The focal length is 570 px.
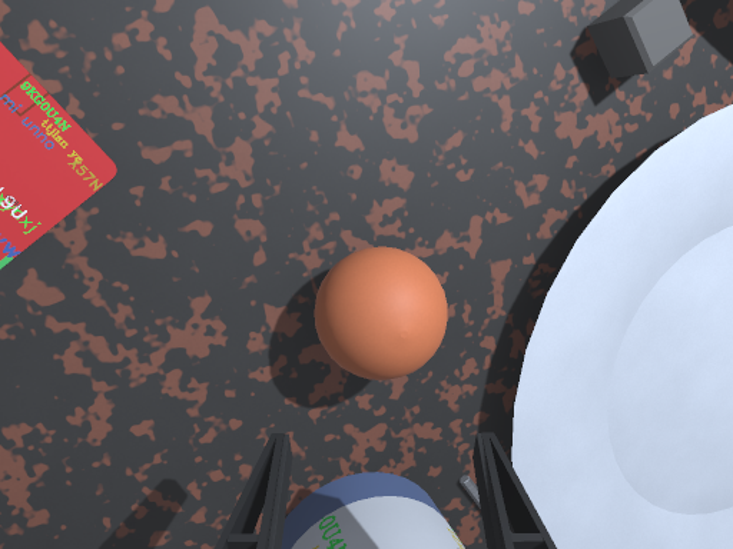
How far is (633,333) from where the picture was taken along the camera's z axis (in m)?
0.223

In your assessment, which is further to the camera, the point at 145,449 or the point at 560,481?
the point at 560,481

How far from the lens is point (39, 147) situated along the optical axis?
153 millimetres

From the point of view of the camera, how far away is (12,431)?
168 millimetres

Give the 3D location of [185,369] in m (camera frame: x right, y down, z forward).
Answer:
(-0.057, 0.030, 0.179)

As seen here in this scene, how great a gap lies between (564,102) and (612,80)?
20 millimetres

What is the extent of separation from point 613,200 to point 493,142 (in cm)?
4.5

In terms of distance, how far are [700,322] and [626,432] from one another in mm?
54

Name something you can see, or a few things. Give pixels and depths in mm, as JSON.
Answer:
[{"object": "cube", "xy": [639, 35], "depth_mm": 176}, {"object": "ball", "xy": [381, 313], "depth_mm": 152}]

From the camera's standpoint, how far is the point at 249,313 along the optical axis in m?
0.181

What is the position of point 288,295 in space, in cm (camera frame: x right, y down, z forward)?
(-2.5, 0.7, 18.3)

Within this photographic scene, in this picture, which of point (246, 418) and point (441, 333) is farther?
point (246, 418)

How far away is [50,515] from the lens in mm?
177

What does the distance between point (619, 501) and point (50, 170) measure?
24.1cm

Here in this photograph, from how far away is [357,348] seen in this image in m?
0.155

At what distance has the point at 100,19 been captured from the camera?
151mm

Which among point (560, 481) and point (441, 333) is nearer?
point (441, 333)

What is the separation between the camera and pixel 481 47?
18.3 centimetres
